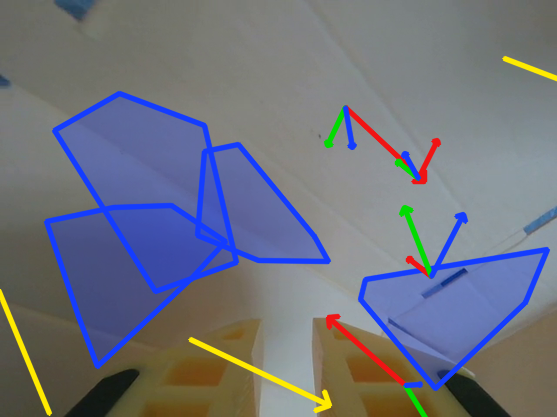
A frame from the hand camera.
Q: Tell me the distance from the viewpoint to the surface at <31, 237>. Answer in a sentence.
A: The surface at <31, 237> sits 7.7cm from the camera.
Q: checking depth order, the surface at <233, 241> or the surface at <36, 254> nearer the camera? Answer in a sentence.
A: Of the surface at <36, 254> and the surface at <233, 241>, the one nearer the lens is the surface at <36, 254>.
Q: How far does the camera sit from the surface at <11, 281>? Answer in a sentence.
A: From the lens, the surface at <11, 281> is about 7.6cm away.
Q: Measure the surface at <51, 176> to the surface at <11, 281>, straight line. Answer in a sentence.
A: The actual distance between the surface at <51, 176> and the surface at <11, 281> is close to 2.5cm.
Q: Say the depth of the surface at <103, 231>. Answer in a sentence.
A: The scene depth at the surface at <103, 231> is 8.4cm.
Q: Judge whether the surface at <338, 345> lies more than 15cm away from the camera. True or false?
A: false
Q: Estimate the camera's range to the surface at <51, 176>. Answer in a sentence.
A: The distance between the lens and the surface at <51, 176> is 7.7cm.
